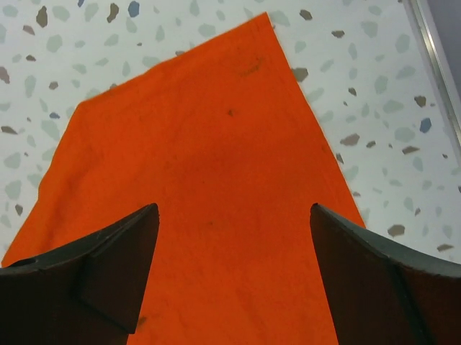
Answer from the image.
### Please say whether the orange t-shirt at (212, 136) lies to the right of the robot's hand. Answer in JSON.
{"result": false}

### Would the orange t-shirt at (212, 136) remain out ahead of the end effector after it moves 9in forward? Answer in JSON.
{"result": false}

